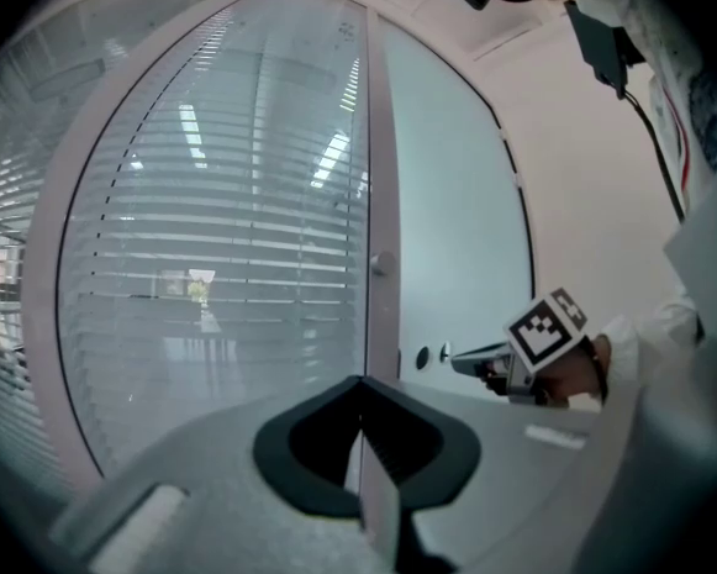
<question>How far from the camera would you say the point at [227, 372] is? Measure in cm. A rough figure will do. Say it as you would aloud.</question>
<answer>Sixteen centimetres.</answer>
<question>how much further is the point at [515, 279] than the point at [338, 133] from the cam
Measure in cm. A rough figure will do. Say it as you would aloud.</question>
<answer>Thirty-three centimetres.</answer>
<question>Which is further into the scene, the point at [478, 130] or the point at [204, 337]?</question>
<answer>The point at [478, 130].</answer>
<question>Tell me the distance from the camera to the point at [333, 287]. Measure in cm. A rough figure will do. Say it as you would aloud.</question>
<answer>Twenty-two centimetres.</answer>
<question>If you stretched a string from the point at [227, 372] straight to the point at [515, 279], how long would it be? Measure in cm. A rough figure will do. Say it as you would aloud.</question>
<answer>Eighty-one centimetres.</answer>
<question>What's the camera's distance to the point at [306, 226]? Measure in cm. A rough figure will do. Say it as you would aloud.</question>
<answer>Twenty centimetres.</answer>
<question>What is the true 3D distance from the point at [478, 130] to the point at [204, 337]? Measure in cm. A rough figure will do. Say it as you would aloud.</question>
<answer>Ninety-nine centimetres.</answer>
